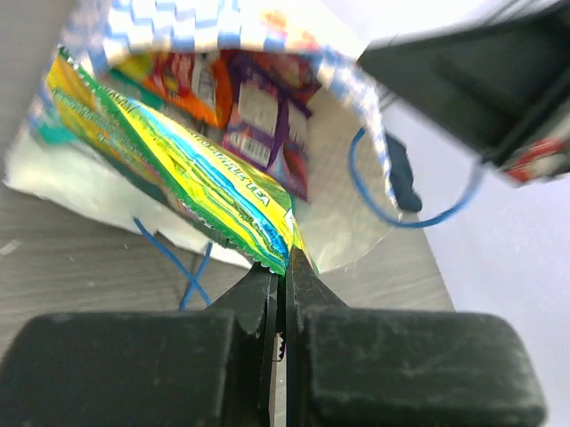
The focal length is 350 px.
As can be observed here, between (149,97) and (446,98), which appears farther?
(149,97)

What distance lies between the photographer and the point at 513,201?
0.65 metres

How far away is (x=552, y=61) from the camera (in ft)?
0.48

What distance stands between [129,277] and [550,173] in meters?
0.29

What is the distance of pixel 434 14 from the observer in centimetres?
63.3

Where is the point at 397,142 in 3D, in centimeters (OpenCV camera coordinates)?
(22.9, -14.7, 71.0)

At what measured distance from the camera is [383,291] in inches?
20.52

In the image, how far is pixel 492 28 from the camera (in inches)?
5.87

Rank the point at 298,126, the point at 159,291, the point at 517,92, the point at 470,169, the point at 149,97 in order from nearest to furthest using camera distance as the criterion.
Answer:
the point at 517,92 → the point at 159,291 → the point at 149,97 → the point at 298,126 → the point at 470,169

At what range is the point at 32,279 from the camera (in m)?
0.24

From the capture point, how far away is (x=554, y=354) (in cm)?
60.2

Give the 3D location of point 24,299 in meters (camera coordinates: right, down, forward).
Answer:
(-0.178, 0.058, 0.236)

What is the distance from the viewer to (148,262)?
0.997 ft

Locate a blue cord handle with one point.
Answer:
[192,280]

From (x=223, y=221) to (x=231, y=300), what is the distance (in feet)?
0.10

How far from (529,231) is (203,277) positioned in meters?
0.60

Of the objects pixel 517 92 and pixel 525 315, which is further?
pixel 525 315
